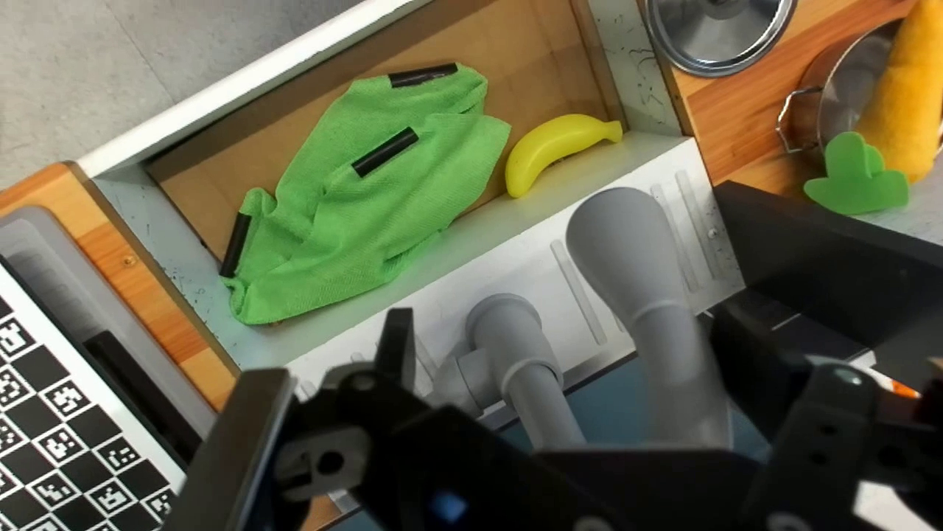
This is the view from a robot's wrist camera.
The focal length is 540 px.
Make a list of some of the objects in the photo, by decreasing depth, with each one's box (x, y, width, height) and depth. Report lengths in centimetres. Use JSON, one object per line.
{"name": "yellow toy banana", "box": [505, 114, 118, 84], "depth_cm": 39.6}
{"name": "green cloth", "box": [223, 65, 287, 259], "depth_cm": 38.2}
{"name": "white drawer", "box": [78, 0, 665, 381], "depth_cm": 34.3}
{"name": "metal pot", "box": [776, 19, 126, 145], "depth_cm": 32.1}
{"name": "metal pot lid", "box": [646, 0, 152, 77], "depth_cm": 31.5}
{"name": "yellow plush carrot", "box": [856, 0, 87, 183], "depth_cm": 30.2}
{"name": "black white marker board", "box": [0, 264, 185, 267], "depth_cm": 28.5}
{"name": "gray plastic pipe", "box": [459, 294, 127, 155], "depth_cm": 28.1}
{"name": "gray plastic tray", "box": [0, 206, 216, 232], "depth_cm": 27.8}

